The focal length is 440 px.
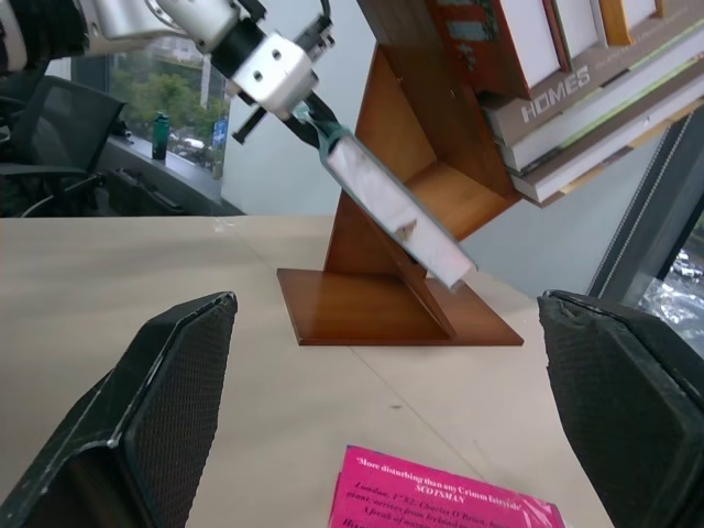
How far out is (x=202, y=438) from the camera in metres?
0.081

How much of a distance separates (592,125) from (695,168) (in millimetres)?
441

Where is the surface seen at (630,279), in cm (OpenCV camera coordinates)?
(47.6, 2.9, 71.9)

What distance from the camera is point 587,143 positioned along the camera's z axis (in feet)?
1.261

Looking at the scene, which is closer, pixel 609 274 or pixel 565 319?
pixel 565 319

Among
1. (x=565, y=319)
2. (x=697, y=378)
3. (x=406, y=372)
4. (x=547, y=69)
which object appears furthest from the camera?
(x=406, y=372)

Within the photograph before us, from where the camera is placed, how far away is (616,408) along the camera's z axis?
0.232ft

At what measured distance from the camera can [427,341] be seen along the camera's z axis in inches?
18.35

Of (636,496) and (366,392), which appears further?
(366,392)

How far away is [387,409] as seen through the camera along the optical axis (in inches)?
14.48

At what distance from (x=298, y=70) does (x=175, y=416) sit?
297 mm

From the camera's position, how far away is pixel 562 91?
1.202ft

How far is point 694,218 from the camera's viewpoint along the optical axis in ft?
2.529

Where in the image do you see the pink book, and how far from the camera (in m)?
(441, 499), 0.270 m

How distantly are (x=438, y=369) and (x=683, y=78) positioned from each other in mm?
342

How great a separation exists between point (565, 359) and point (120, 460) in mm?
81

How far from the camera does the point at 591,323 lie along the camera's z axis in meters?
0.078

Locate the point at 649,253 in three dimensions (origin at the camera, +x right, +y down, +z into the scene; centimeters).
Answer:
(50.4, -1.5, 71.4)
